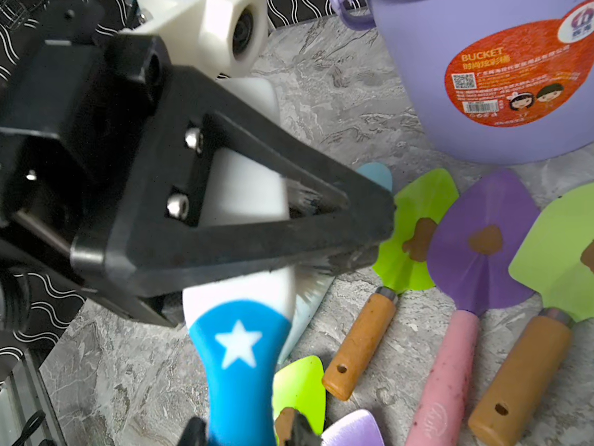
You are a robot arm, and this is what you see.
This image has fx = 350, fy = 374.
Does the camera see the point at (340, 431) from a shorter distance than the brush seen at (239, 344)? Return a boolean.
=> False
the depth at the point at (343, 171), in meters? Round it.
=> The range from the camera to the point at (343, 171) is 0.11 meters.
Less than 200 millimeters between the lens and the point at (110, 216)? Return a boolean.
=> True
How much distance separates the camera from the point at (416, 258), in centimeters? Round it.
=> The distance between the lens and the point at (416, 258) is 31 centimeters.
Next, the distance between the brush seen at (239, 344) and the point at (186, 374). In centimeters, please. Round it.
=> A string stretched from the brush seen at (239, 344) to the point at (186, 374) would measure 31 centimeters.
